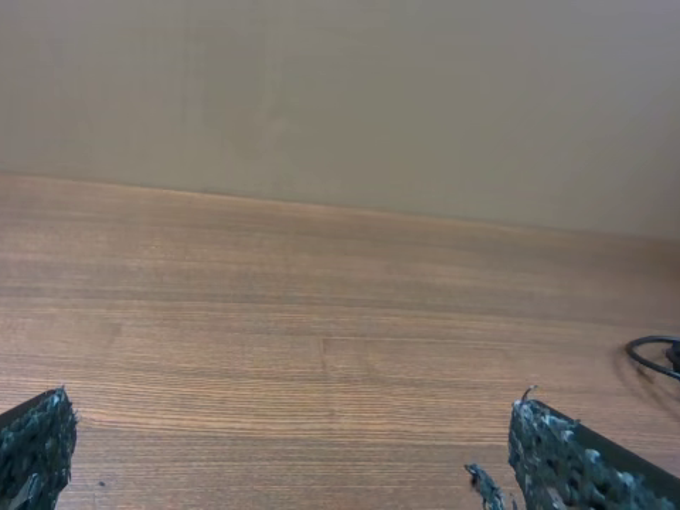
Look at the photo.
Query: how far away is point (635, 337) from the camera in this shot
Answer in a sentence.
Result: Point (635, 337) is at a depth of 19.1 inches.
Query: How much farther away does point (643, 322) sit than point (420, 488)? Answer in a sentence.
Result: Behind point (420, 488), at a greater camera distance, sits point (643, 322), by 9.2 inches.
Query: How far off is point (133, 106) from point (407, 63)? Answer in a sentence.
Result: Taking depth into account, point (407, 63) and point (133, 106) are 13.2 inches apart.
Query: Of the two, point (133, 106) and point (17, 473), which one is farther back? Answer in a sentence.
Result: Measured from the camera, the farther of point (133, 106) and point (17, 473) is point (133, 106).
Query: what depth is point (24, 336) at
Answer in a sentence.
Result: Relative to the camera, point (24, 336) sits at a depth of 12.5 inches.
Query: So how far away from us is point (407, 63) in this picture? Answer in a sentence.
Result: Judging by eye, point (407, 63) is 22.2 inches from the camera.
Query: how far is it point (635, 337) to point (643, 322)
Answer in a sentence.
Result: The vector from point (635, 337) to point (643, 322) has a length of 1.7 inches.
